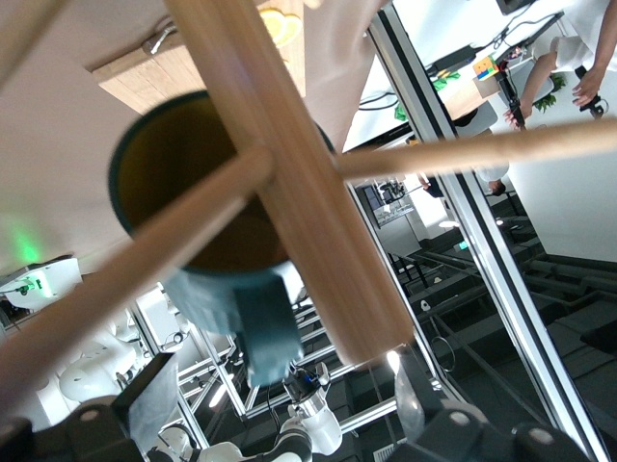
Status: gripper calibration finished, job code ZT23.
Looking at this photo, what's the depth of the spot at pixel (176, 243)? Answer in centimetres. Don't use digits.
eight centimetres

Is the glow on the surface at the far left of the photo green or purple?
Green

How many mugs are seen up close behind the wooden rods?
Just one

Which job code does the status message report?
The status message reports job code ZT23.

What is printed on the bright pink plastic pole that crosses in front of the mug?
The pole in front of the mug is not pink plastic; it is light brown and looks like wood.

